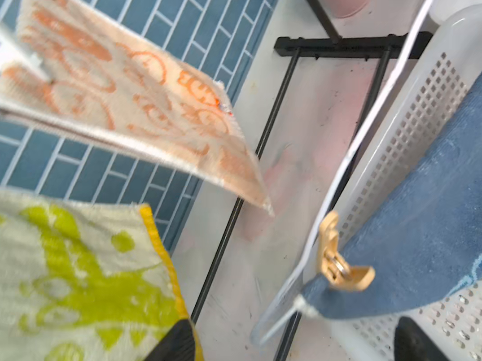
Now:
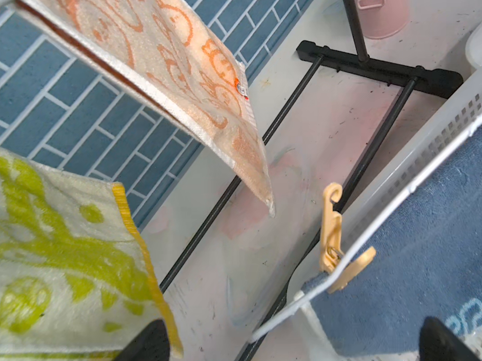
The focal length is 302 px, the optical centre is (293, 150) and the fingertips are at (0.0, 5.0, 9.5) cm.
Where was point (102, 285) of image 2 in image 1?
[130, 326]
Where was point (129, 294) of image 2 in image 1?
[157, 323]
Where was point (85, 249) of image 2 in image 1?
[115, 289]
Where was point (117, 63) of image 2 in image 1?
[97, 130]
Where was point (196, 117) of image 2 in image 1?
[177, 152]
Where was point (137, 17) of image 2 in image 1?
[108, 77]
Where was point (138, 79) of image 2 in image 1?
[117, 137]
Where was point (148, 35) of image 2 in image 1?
[121, 90]
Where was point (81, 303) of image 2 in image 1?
[112, 350]
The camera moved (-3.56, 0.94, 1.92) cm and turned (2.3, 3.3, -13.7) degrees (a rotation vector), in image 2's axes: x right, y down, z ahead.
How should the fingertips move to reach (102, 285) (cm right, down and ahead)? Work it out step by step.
Same point in image 1: (130, 326)
Lens distortion: small, but non-square pixels can throw off triangulation
Estimated depth ≈ 25.1 cm
Right of the camera ≈ -15.8 cm
Down from the camera ≈ 10.4 cm
Offset = (right, down, depth) − fingertips = (-15.8, 10.4, 25.1) − (0.0, 5.0, 9.5) = (-15.8, 5.4, 15.6) cm
Between the fingers? no
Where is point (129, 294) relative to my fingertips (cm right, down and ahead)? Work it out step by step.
Same point in image 1: (157, 323)
Lens distortion: small, but non-square pixels can throw off triangulation
Estimated depth ≈ 26.8 cm
Right of the camera ≈ -14.5 cm
Down from the camera ≈ 11.9 cm
Offset = (right, down, depth) − fingertips = (-14.5, 11.9, 26.8) − (0.0, 5.0, 9.5) = (-14.5, 6.9, 17.3) cm
Between the fingers? no
